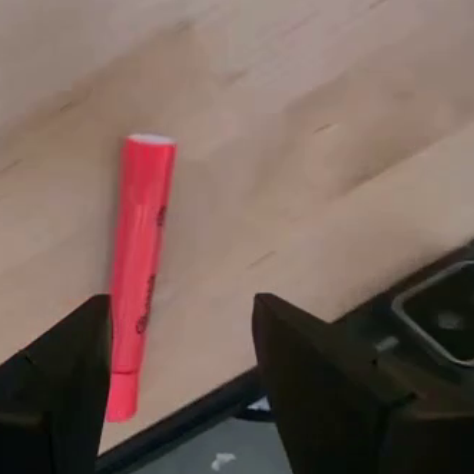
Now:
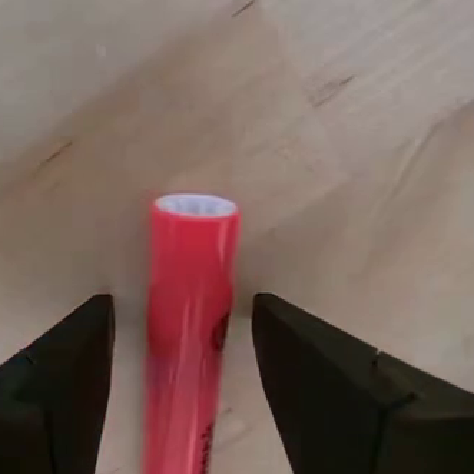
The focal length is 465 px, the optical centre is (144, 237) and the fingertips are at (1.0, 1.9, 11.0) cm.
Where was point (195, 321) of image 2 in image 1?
[147, 208]
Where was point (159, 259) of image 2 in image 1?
[128, 168]
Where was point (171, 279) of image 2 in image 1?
[134, 179]
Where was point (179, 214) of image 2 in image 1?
[142, 142]
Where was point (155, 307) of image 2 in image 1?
[124, 194]
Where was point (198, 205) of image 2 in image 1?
[153, 138]
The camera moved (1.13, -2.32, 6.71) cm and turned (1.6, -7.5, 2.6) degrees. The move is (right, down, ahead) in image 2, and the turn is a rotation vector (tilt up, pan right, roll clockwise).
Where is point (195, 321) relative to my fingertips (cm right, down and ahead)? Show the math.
In image 1: (147, 208)
Lens distortion: small
With the camera's turn undone = (147, 208) rotated by (-1.6, 7.5, -2.6) degrees = (207, 219)
Shift in y = 219 - 321 = -102 px
Pixels from centre = 219 - 237 = -18 px
Depth = (focal length · move down - pixels from centre · move ahead) / shift = (465 · (-2.32) - (-18) · 6.71) / (-102) = (-1078.8 - (-120.78)) / (-102) = -958.02 / (-102) = 9.4 cm
Right of the camera = (x - centre x) · depth / focal length = (195 - 144) · 9.4 / 465 = 1.0 cm
Down from the camera = (y - centre y) · depth / focal length = (321 - 237) · 9.4 / 465 = 1.7 cm
From the fingertips = (right, down, depth) - fingertips = (1.0, 1.7, 9.4) - (1.0, 1.9, 11.0) = (0.0, -0.2, -1.6) cm
Would the fingertips close on that exact spot? yes
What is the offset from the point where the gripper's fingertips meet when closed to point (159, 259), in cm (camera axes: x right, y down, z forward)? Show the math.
In image 1: (128, 168)
Lens distortion: small
With the camera's turn undone = (128, 168) rotated by (-1.6, 7.5, -2.6) degrees = (186, 180)
Shift in y = 180 - 259 = -79 px
Pixels from centre = 180 - 237 = -57 px
Depth = (focal length · move down - pixels from centre · move ahead) / shift = (465 · (-2.32) - (-57) · 6.71) / (-79) = (-1078.8 - (-382.47)) / (-79) = -696.33 / (-79) = 8.8 cm
Right of the camera = (x - centre x) · depth / focal length = (159 - 144) · 8.8 / 465 = 0.3 cm
Down from the camera = (y - centre y) · depth / focal length = (259 - 237) · 8.8 / 465 = 0.4 cm
From the fingertips = (right, down, depth) - fingertips = (0.3, 0.4, 8.8) - (1.0, 1.9, 11.0) = (-0.7, -1.5, -2.2) cm
Would the fingertips close on that exact spot? no
